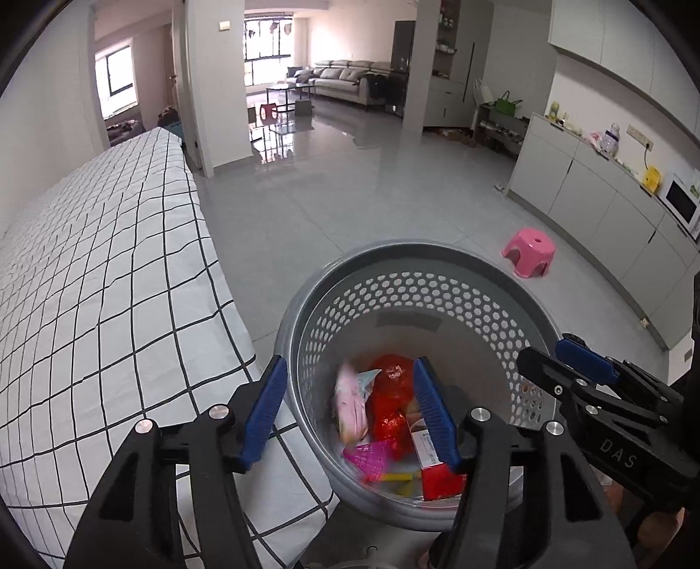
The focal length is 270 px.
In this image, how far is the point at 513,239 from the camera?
1.364 metres

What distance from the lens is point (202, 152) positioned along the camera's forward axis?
1734 millimetres

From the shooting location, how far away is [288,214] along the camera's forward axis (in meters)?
1.532

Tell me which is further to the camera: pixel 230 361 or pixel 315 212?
pixel 315 212

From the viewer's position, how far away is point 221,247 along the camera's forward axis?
1.325m

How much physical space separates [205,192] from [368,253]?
1.985 metres

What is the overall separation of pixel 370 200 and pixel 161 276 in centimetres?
164.7

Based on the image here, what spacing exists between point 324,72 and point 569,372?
6.221 m

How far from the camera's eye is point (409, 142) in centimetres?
265.2

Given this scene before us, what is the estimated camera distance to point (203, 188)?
5.808 ft

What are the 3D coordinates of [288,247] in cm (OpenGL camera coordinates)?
(-31.4, 23.1, -133.8)

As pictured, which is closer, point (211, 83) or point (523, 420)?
point (523, 420)

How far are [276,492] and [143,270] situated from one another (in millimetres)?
216

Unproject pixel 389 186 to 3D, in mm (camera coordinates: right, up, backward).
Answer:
(286, 784, -1857)

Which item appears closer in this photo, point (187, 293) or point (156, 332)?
point (156, 332)

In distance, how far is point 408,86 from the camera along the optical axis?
256.5 centimetres

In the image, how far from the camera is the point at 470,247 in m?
1.457

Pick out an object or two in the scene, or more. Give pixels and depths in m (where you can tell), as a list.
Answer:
- grey perforated basket (420,258): 0.282 m
- pink stool (529,251): 1.257 m
- pink wrapper (351,401): 0.331 m
- red plastic bag (392,394): 0.350 m
- checked white cloth (100,284)
- red box (431,459)
